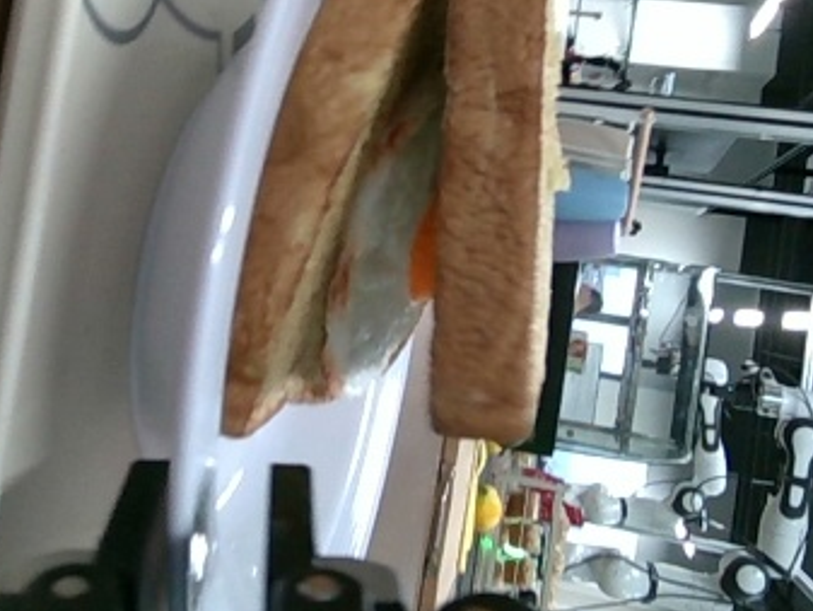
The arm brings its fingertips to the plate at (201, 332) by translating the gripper 0.2 centimeters to the left, 4.2 centimeters up and 1.2 centimeters back.
